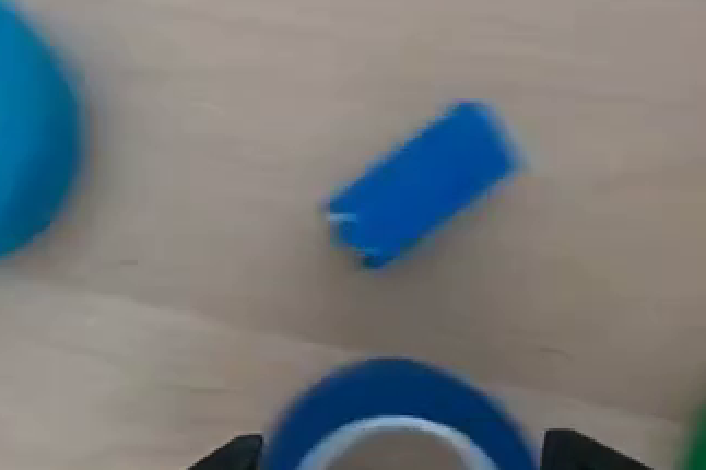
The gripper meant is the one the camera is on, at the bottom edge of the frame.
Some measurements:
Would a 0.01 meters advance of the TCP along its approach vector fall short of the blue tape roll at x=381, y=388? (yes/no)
Yes.
